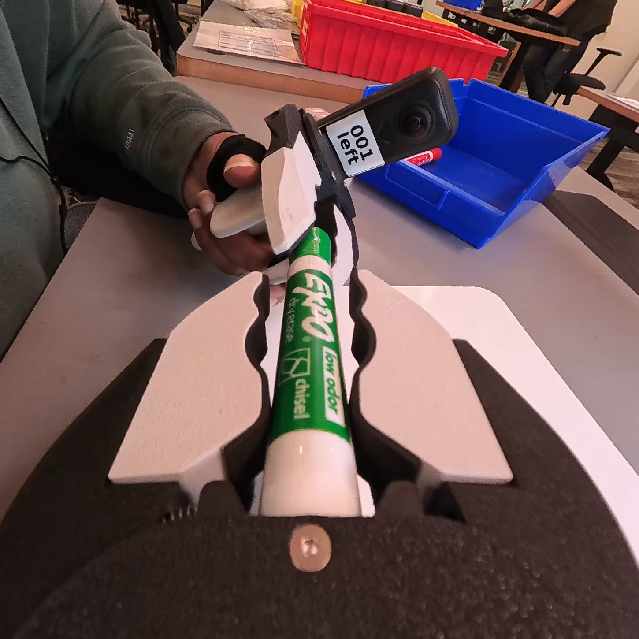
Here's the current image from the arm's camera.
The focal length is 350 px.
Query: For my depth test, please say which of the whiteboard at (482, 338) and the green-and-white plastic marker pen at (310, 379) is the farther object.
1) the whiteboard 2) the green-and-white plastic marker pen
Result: 1
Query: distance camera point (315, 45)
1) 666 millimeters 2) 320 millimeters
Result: 1
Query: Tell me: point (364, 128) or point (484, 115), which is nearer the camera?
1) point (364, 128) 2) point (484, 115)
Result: 1
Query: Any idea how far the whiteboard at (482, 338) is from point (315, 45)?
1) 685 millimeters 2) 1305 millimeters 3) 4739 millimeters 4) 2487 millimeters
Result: 1
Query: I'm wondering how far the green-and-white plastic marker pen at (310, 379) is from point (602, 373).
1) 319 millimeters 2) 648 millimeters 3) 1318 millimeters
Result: 1
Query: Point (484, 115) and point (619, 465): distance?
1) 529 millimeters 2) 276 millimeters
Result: 1
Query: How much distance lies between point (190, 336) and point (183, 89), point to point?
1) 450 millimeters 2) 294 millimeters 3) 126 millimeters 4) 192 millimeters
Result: 2
